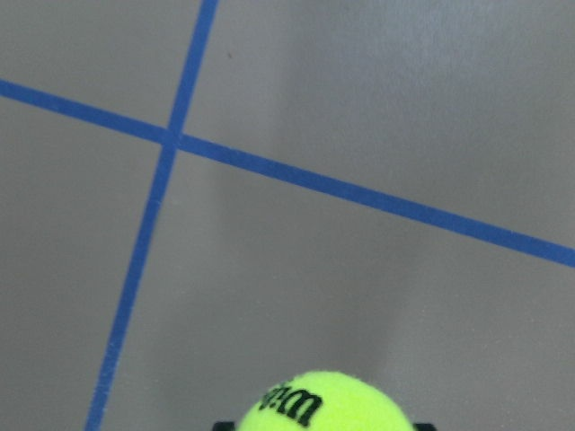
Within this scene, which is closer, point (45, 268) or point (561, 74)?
point (561, 74)

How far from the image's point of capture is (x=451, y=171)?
0.241m

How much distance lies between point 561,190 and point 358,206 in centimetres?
11.4

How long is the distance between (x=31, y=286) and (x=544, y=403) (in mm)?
323

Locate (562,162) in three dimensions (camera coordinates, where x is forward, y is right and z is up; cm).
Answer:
(23.5, 15.6, 3.0)

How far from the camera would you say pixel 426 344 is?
245mm

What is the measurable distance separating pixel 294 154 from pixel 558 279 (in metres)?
0.169

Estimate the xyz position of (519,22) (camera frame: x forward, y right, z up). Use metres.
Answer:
(0.234, 0.132, 0.109)

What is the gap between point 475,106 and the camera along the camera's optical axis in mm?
238

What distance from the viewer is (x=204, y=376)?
259 mm

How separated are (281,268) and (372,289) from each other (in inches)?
2.19

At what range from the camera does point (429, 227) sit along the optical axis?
243 millimetres

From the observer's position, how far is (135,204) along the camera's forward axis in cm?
26.0

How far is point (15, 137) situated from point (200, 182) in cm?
12.5

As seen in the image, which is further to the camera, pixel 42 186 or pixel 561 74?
pixel 42 186

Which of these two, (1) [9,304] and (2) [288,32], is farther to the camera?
(1) [9,304]

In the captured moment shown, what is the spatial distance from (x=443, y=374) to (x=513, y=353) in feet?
0.138

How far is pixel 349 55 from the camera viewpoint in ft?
0.801

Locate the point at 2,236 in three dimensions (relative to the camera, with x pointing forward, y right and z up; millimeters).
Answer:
(269, -186, -15)

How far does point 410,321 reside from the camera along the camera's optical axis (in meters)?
0.246

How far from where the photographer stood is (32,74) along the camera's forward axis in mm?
263
